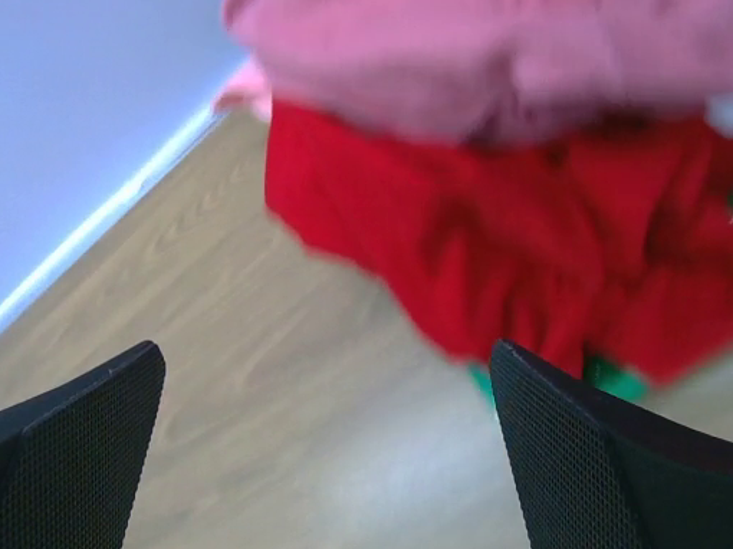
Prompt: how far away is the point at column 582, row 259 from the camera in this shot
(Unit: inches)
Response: 8.6in.

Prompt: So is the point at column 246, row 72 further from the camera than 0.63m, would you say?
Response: No.

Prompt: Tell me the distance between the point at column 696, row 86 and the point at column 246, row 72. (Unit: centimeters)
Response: 30.9cm.

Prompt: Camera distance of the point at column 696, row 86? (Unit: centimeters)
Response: 17.2cm.

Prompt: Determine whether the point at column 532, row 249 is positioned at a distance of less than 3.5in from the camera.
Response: No.

